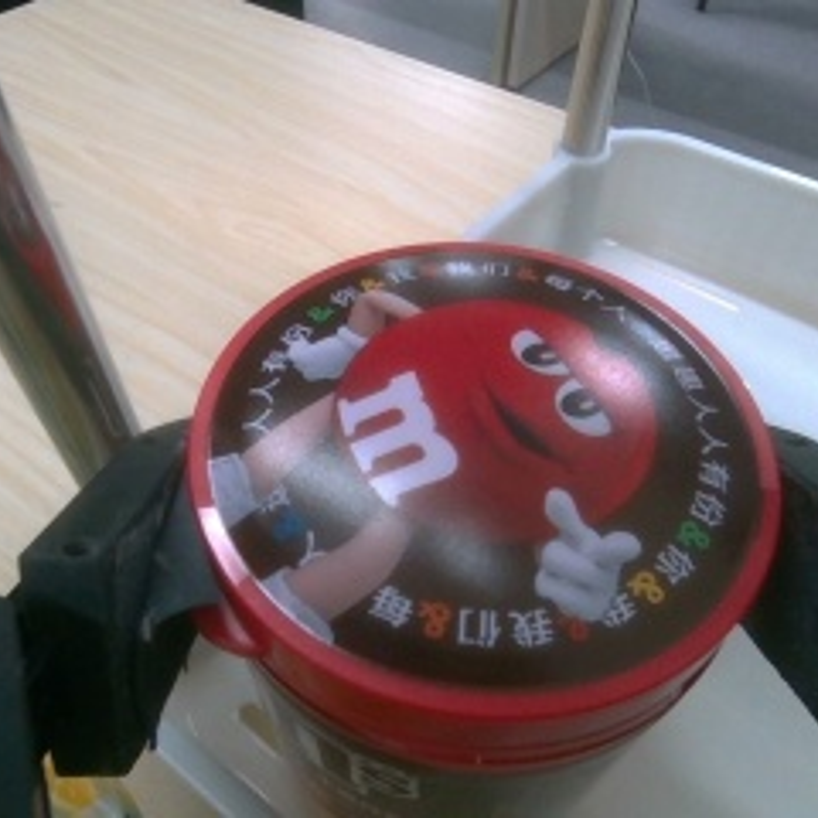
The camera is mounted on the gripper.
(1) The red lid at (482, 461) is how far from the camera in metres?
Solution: 0.079 m
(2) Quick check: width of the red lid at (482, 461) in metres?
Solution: 0.060 m
